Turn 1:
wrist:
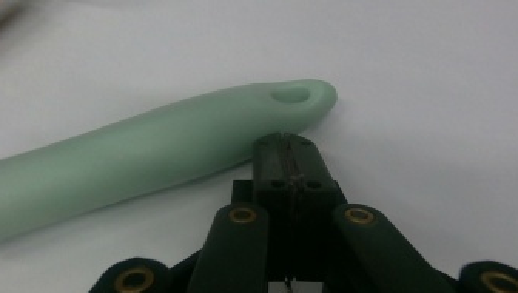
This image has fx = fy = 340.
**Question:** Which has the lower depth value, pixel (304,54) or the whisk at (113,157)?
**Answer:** whisk at (113,157)

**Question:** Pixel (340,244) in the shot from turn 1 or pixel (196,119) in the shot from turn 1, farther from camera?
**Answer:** pixel (196,119) in the shot from turn 1

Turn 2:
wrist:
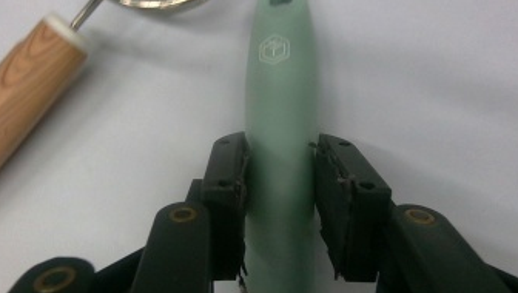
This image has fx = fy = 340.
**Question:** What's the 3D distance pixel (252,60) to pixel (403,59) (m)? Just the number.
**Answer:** 0.064

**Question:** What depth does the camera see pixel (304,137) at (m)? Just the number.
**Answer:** 0.100

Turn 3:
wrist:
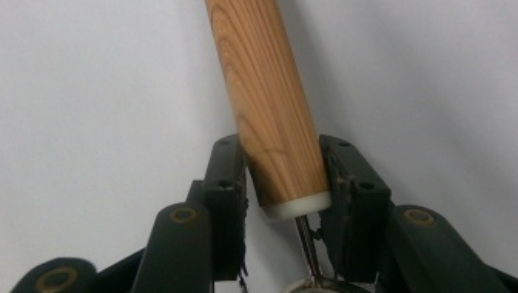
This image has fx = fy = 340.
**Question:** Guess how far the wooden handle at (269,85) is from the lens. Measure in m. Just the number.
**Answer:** 0.094

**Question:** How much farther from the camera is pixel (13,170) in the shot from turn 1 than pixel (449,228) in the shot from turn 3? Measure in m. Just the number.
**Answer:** 0.029

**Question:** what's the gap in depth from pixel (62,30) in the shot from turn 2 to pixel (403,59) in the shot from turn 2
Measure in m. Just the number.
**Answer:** 0.022

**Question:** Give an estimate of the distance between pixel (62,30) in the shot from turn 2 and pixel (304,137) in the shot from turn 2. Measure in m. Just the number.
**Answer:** 0.092

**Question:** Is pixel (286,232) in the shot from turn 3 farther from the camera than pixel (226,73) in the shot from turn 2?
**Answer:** Nope

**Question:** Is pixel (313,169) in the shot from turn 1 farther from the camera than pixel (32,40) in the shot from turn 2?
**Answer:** Nope

